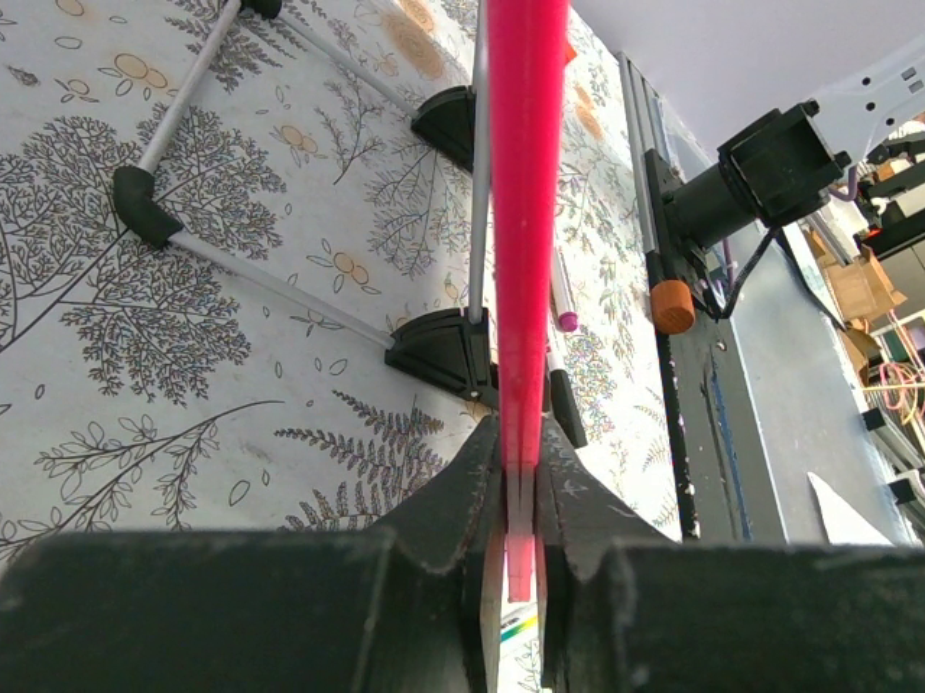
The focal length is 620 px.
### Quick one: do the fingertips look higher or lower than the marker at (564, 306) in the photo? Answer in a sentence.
The fingertips are lower in the photo.

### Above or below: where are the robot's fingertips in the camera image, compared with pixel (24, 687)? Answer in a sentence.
The robot's fingertips appear above pixel (24, 687) in the camera image.

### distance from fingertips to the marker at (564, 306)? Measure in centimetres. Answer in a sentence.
The Euclidean distance from the gripper fingertips to the marker at (564, 306) is 20.6 cm.

